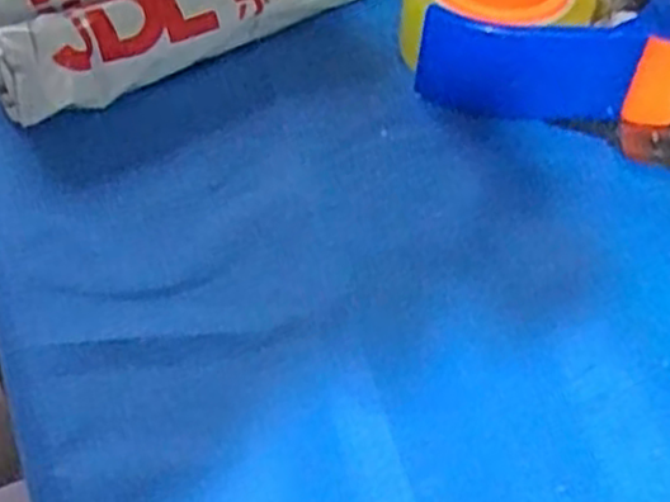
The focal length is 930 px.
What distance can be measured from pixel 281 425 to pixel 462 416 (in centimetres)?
7.8

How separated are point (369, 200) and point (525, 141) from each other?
0.331 feet

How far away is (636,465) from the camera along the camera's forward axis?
390 millimetres

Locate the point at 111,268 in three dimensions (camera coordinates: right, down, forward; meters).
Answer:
(-0.106, 0.008, 0.436)

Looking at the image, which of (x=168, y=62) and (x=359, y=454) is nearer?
(x=359, y=454)

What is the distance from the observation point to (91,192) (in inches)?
18.49

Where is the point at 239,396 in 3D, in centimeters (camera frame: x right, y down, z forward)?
(-4.1, 6.3, 39.9)

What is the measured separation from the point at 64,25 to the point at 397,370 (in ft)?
0.81

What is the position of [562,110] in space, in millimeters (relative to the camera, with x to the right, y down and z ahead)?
(125, -77, 514)

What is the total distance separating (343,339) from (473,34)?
0.18 metres

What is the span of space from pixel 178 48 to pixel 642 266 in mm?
268

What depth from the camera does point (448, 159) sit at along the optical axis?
50.2cm

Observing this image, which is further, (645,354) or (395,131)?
(395,131)

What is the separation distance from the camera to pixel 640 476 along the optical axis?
38.7 centimetres

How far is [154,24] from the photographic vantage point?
0.49 metres

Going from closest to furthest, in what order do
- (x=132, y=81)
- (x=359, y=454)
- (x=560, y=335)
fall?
(x=359, y=454)
(x=560, y=335)
(x=132, y=81)

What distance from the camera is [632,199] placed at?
0.48 metres

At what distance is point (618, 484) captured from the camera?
0.39 meters

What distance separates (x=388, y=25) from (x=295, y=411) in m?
0.26

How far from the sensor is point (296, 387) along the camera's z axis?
1.324 ft

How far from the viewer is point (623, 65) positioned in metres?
0.49

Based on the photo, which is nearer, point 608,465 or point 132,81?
point 608,465

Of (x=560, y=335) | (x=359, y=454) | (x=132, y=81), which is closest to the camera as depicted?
(x=359, y=454)
